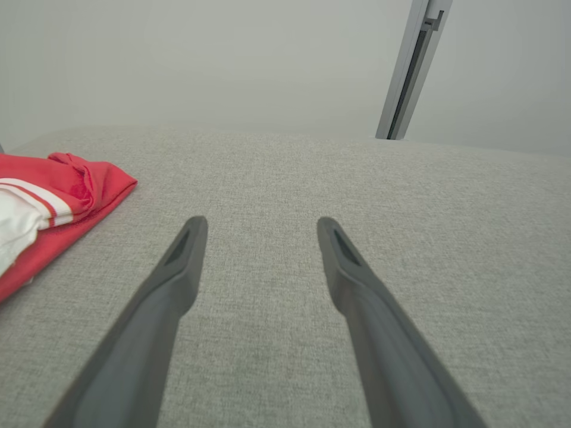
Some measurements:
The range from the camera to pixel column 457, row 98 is 64 cm.
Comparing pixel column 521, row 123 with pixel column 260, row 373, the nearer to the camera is pixel column 260, row 373.
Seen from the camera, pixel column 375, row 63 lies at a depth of 59 cm.
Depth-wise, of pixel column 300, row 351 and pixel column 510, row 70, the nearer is pixel column 300, row 351.
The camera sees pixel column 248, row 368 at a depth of 14 cm.
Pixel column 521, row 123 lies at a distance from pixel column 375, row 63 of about 38 cm.
